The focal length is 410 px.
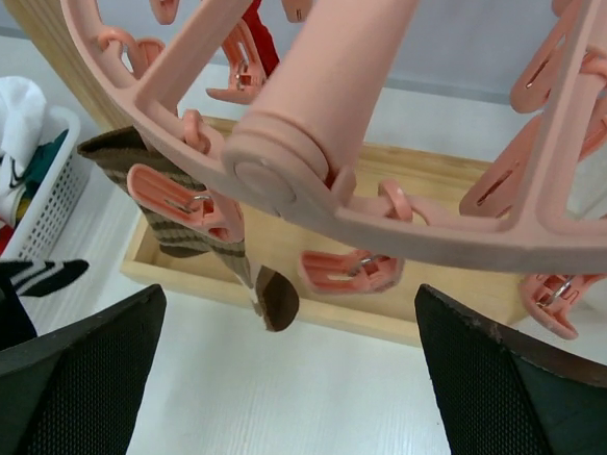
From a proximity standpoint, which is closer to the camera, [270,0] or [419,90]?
[270,0]

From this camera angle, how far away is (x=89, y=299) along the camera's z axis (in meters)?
0.516

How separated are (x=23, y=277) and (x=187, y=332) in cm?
21.7

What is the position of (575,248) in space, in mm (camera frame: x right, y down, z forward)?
(56, 4, 84)

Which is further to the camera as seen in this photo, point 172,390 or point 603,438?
point 172,390

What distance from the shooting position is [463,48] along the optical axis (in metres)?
0.573

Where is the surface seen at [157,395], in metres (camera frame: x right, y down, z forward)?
(-0.169, 0.195, 0.465)

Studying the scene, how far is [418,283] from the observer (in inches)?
19.74

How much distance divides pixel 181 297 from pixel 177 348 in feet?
0.207

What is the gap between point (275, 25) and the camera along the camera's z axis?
61.6cm

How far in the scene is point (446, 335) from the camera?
121 mm

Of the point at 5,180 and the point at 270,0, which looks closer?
the point at 5,180

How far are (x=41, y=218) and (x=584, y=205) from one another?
2.052ft

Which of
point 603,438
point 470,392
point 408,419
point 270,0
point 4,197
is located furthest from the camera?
point 270,0

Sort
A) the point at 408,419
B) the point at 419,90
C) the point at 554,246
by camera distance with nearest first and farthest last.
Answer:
the point at 554,246 → the point at 408,419 → the point at 419,90

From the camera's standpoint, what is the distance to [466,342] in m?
0.107

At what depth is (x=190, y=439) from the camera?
44.4cm

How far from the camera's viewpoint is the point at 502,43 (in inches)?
21.80

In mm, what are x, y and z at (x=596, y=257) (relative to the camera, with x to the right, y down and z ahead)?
(62, 6, 86)

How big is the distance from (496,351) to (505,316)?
442mm

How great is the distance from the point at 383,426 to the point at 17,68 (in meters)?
0.799

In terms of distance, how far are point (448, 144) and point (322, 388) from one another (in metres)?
0.379

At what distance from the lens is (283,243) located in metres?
0.532
